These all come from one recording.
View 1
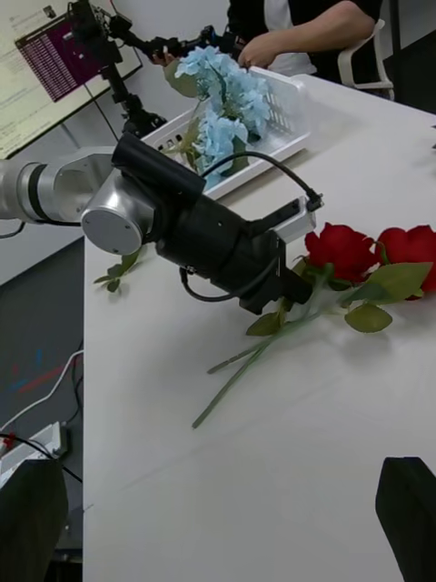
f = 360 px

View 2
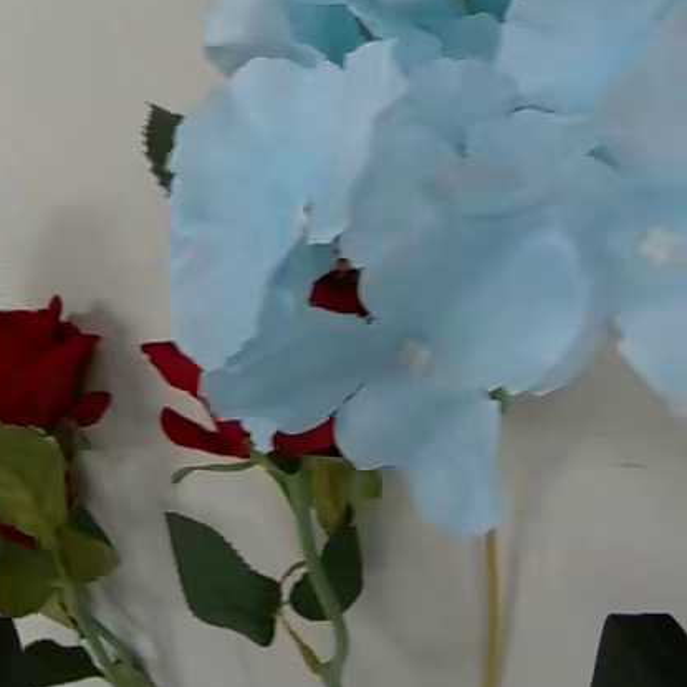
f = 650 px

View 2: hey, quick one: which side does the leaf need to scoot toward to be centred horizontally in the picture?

right

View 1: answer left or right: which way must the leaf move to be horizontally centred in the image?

left

